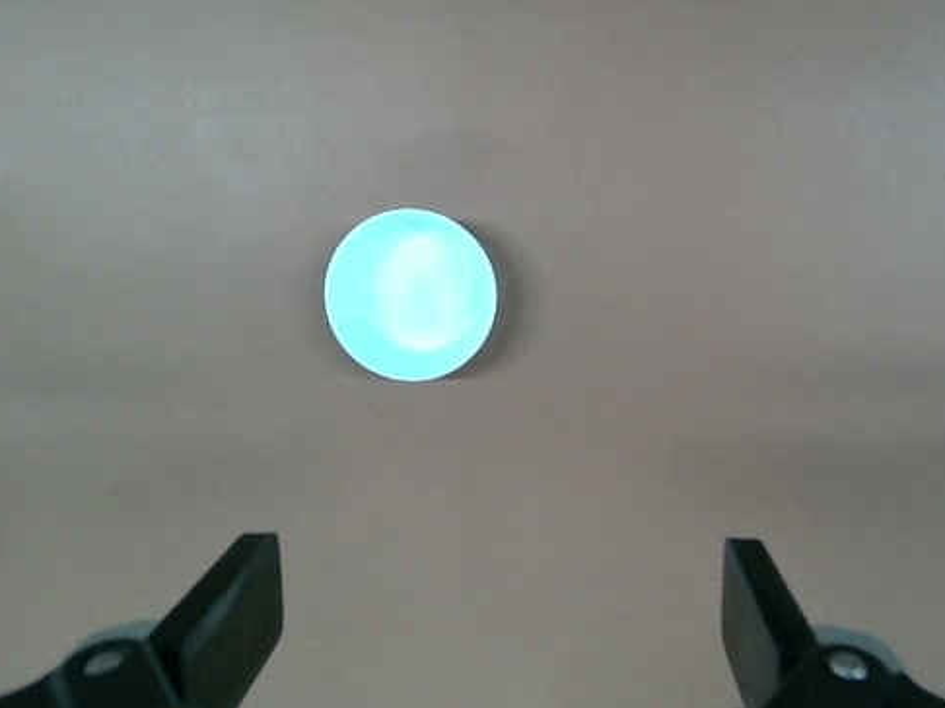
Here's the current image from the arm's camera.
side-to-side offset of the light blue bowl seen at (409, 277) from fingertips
9.5 cm to the left

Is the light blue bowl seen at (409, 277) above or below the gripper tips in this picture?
above

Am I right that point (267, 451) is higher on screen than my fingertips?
yes

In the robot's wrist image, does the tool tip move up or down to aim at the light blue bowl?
up

